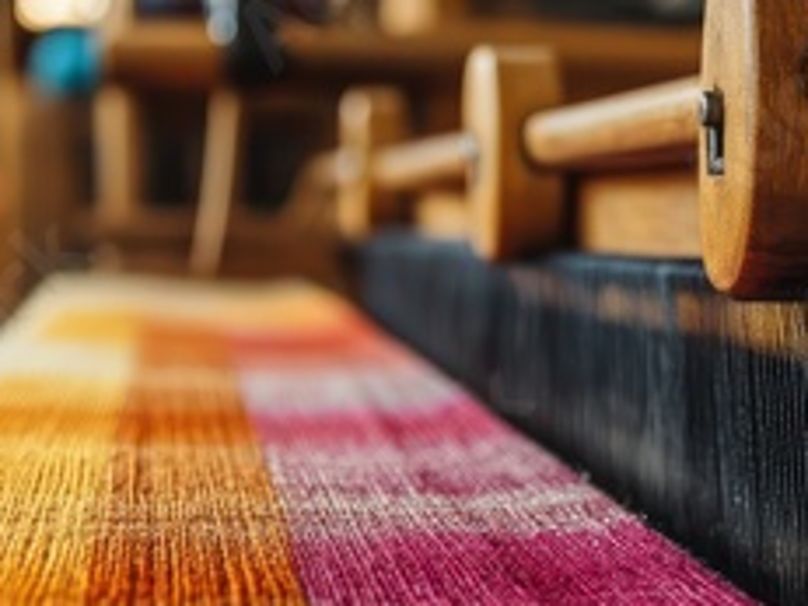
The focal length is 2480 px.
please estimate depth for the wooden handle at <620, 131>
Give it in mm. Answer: About 1165 mm.
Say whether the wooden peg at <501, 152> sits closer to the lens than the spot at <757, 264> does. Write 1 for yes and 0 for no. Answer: 0
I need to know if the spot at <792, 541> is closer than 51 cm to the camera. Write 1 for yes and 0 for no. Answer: 0
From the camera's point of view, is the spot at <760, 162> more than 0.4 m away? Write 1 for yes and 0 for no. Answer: 1
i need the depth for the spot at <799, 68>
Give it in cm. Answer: About 93.2 cm.
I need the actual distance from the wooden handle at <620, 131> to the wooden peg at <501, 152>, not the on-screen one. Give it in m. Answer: About 0.212 m.
